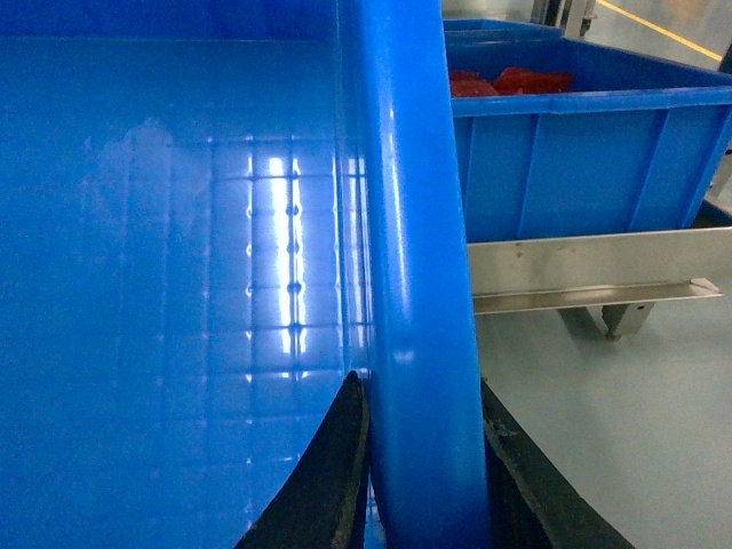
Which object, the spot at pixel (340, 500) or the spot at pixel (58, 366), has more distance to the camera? spot at pixel (58, 366)
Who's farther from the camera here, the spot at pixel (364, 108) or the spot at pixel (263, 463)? spot at pixel (263, 463)
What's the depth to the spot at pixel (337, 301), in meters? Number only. 0.223
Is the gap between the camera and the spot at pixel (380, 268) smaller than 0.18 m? Yes.
